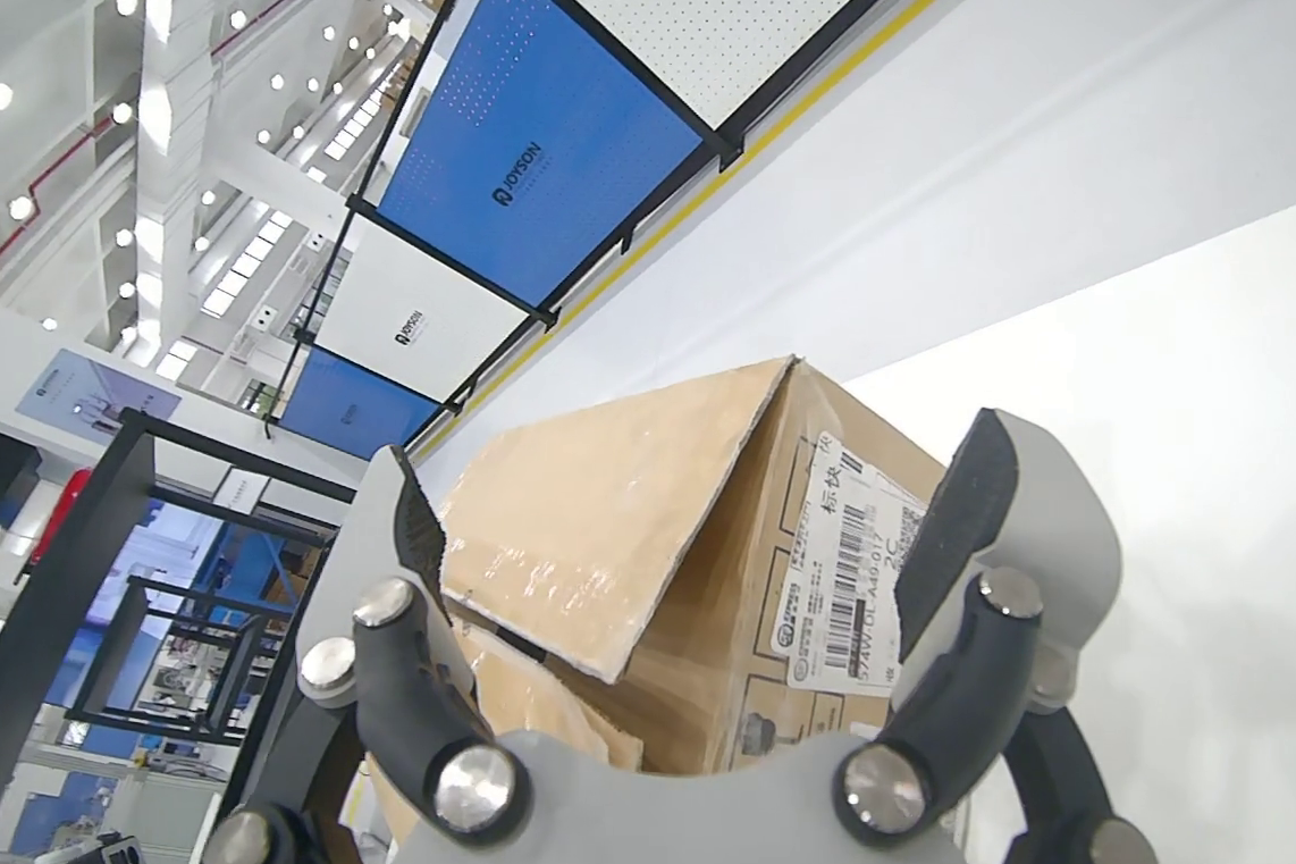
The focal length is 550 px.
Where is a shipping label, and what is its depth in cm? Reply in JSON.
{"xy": [849, 585], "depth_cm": 19.6}
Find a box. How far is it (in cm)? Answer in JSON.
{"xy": [698, 563], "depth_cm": 18.9}
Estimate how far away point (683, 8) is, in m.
1.80
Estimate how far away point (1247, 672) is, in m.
0.18
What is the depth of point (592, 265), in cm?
278.0
